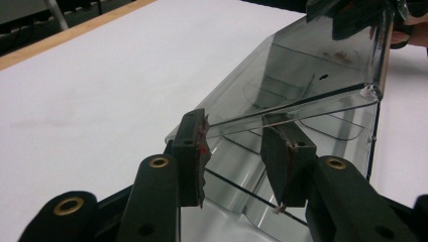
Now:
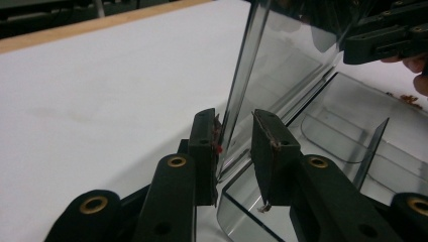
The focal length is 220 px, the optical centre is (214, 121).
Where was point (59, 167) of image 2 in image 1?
[49, 164]
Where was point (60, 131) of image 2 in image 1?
[43, 137]
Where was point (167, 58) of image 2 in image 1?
[127, 59]
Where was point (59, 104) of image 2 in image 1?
[38, 115]
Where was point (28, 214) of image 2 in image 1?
[32, 201]
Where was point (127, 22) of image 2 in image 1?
[87, 32]
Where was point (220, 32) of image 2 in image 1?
[174, 26]
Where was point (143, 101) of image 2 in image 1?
[111, 99]
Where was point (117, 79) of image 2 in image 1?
[85, 85]
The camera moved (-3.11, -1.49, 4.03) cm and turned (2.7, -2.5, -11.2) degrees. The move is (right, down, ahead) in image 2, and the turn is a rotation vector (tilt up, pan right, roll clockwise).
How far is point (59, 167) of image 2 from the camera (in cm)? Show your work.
In image 1: (49, 164)
Lens distortion: small
Corrected for the turn = (49, 164) rotated by (-2.7, 2.5, 11.2) degrees = (56, 142)
Disparity in y = 142 - 167 = -25 px
Pixels from centre = 142 - 121 = 21 px
Depth = (focal length * move down - pixels from centre * move ahead) / disparity = (220 * (-1.49) - 21 * 4.03) / (-25) = (-327.8 - 84.63) / (-25) = -412.43 / (-25) = 16.5 cm
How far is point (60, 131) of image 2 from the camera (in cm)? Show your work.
In image 1: (43, 137)
Lens distortion: small
Corrected for the turn = (43, 137) rotated by (-2.7, 2.5, 11.2) degrees = (57, 115)
Disparity in y = 115 - 131 = -16 px
Pixels from centre = 115 - 121 = -6 px
Depth = (focal length * move down - pixels from centre * move ahead) / disparity = (220 * (-1.49) - (-6) * 4.03) / (-16) = (-327.8 - (-24.18)) / (-16) = -303.62 / (-16) = 19.0 cm
